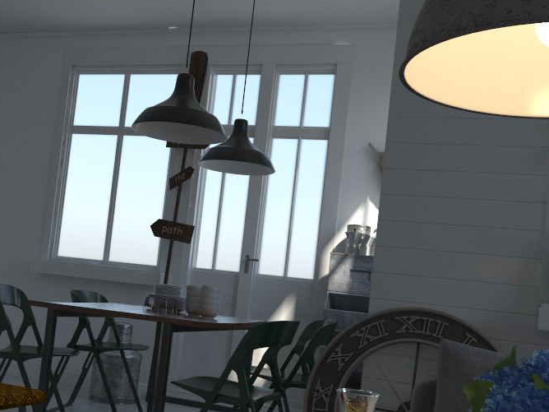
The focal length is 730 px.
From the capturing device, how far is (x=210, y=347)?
6859 millimetres

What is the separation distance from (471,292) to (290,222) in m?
2.99

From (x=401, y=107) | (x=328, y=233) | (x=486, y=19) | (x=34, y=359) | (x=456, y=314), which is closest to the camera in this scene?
(x=486, y=19)

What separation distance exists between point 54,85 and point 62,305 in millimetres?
4153

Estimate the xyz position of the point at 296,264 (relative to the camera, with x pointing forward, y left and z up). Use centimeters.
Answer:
(677, -20, -54)

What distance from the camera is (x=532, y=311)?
12.8ft

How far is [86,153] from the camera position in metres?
7.57

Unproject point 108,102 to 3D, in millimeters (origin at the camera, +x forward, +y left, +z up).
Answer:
(7586, 1728, 1080)

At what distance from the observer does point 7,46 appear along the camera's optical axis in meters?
7.98

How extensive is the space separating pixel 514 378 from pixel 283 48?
6.02 m

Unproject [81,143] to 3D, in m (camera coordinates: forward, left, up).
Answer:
(7.60, 2.03, 0.66)

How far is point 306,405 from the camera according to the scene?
13.1 ft

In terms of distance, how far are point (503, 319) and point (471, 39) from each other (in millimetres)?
2521

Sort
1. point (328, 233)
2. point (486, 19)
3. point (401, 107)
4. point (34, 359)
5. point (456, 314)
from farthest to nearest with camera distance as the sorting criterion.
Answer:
point (34, 359)
point (328, 233)
point (401, 107)
point (456, 314)
point (486, 19)

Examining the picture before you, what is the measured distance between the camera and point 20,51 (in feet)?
26.0

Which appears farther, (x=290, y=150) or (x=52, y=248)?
(x=52, y=248)

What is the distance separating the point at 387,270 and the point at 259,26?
3730mm

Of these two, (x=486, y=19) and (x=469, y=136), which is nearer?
(x=486, y=19)

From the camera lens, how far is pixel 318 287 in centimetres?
660

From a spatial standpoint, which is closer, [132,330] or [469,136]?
[469,136]

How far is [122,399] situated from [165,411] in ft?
1.37

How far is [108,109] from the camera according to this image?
757cm

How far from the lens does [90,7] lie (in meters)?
7.04
